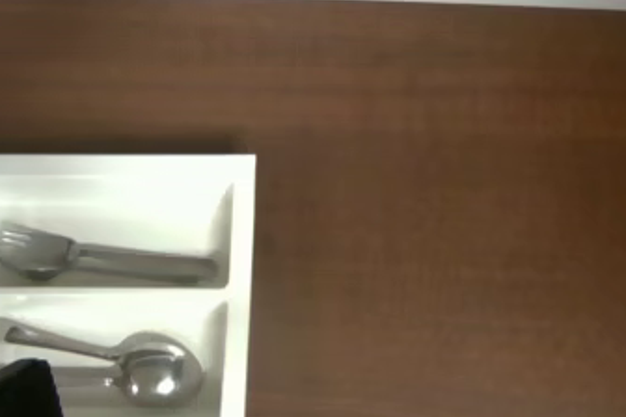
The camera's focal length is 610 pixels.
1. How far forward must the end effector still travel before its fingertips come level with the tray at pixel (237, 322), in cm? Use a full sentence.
Along the tool axis, the tray at pixel (237, 322) sits beyond the tool tip by 30.7 centimeters.
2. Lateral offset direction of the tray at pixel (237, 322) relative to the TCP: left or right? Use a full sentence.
The side of the gripper that the tray at pixel (237, 322) is on is the left.
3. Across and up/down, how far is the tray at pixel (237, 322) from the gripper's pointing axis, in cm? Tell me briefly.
Go 8.1 centimeters left and 23.4 centimeters down.
